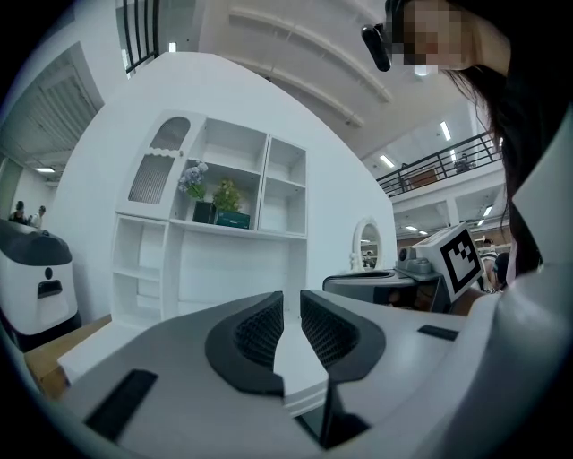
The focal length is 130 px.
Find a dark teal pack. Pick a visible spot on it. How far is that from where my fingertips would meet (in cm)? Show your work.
Where the fingertips would meet: pixel (297, 289), depth ≈ 11.0 cm
Dark teal pack: pixel (231, 220), depth ≈ 61.3 cm
Forward = object depth - fingertip depth = 61.3 - 11.0 = 50.3 cm
Right of the fingertips ≈ -27.5 cm
Down from the fingertips ≈ -8.3 cm
Distance = √(forward² + right² + down²) = √(50.3² + (-27.5)² + (-8.3)²) = 57.9 cm
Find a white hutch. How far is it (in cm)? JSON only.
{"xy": [224, 268], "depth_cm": 75.5}
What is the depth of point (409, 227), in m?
4.622
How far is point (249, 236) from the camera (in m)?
0.771
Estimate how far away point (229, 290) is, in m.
0.743
